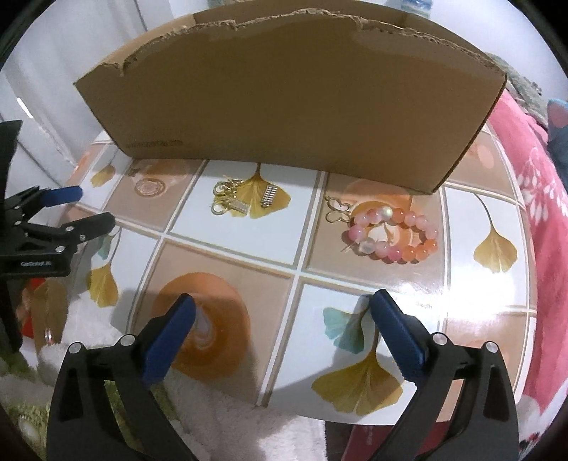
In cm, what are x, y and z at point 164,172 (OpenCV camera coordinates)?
(-10.5, -5.6, 16.9)

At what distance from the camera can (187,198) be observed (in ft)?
0.505

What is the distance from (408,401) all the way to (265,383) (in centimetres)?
8.6

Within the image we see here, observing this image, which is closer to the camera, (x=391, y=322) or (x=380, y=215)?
(x=391, y=322)

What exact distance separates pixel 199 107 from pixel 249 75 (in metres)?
0.044

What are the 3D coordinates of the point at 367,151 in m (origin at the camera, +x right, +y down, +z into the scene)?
(0.054, -0.053, 0.125)

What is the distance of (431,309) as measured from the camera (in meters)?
0.106

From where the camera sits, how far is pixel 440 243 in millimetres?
123

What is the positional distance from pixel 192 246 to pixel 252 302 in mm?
55

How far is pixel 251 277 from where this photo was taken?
12.5 centimetres

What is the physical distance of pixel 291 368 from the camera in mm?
101

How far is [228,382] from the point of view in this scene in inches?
3.87

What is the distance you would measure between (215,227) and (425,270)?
0.461 feet

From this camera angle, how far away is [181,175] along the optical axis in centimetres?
16.5

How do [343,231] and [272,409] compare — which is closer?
[272,409]

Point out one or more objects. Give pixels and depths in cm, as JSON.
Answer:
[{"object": "gold earrings", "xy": [233, 199], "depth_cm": 15.0}]

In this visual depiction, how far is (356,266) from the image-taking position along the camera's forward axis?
12.3 cm
